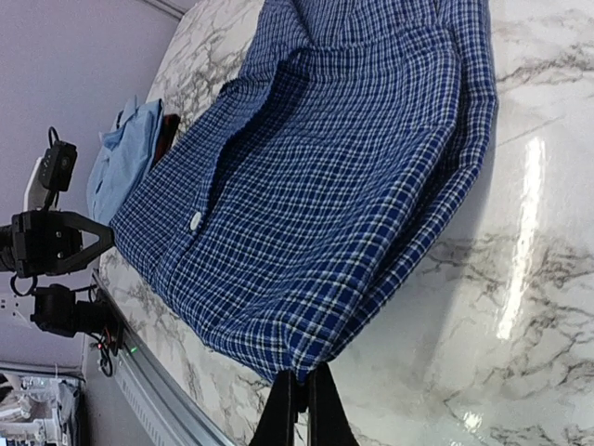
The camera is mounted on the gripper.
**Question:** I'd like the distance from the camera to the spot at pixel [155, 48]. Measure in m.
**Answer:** approx. 0.724 m

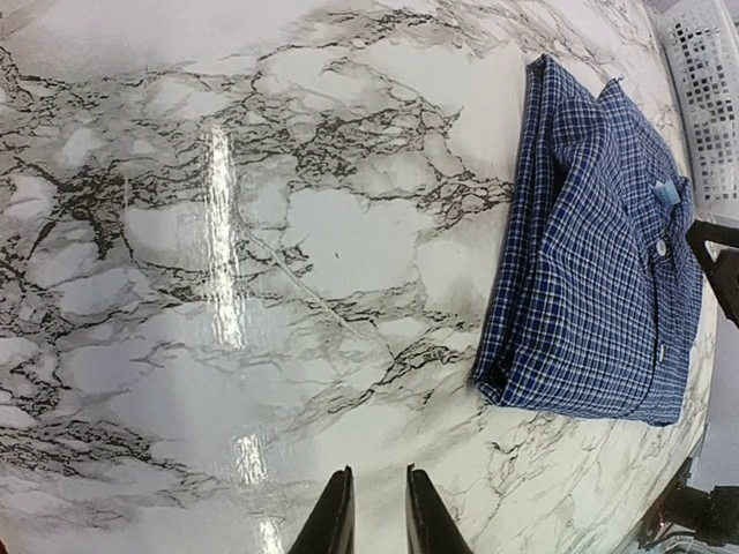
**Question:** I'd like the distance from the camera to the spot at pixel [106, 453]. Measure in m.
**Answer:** approx. 0.105 m

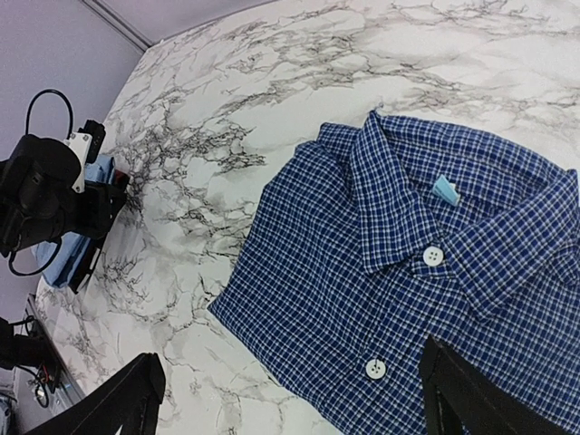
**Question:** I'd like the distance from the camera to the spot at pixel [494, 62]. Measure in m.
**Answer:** approx. 0.225 m

